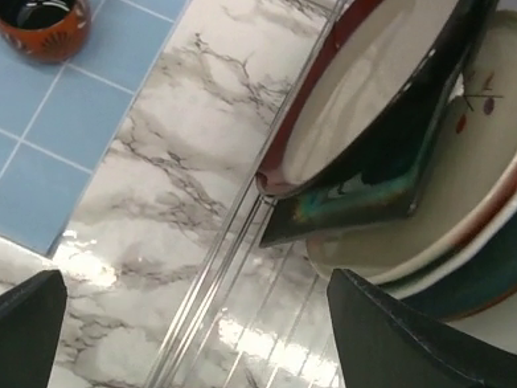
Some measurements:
Input: Which half of the picture (right or left) would you mask so that the part of the cream plate @ column 483, row 146 stays visible? Format: JSON
Output: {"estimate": "left"}
Input: Would a gripper starting at the right edge of the image have more or less risk of hitting the cream plate @ column 483, row 146 than one at the left edge? Format: JSON
Output: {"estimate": "more"}
